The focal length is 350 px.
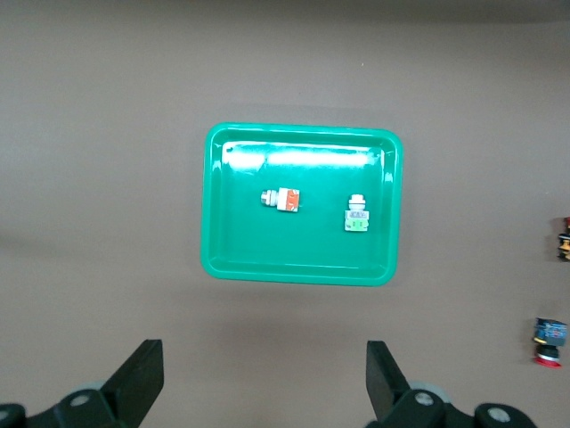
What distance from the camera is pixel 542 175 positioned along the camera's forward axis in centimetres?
60.2

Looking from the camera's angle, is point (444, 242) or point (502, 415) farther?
point (444, 242)

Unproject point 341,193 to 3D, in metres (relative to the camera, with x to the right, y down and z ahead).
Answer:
(0.094, -0.044, 0.607)

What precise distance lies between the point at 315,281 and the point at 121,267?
348 millimetres

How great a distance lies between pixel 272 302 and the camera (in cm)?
61.6

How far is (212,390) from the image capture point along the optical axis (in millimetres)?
624

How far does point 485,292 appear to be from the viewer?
24.07 inches

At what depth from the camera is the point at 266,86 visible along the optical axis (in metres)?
0.60

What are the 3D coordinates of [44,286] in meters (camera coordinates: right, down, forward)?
(-0.440, 0.125, 0.620)

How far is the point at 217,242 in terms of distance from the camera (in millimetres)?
606

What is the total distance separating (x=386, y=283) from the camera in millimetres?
612

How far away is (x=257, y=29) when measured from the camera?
1.962ft

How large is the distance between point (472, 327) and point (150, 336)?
0.58 meters

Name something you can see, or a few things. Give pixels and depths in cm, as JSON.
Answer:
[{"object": "green block", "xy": [356, 215], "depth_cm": 58.0}, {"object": "green tray", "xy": [303, 134], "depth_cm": 58.4}, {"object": "orange block", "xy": [282, 198], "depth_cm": 58.8}]

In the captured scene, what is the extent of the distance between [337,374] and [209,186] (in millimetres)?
402

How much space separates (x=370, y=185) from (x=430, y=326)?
0.901ft

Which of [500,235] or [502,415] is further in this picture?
[500,235]
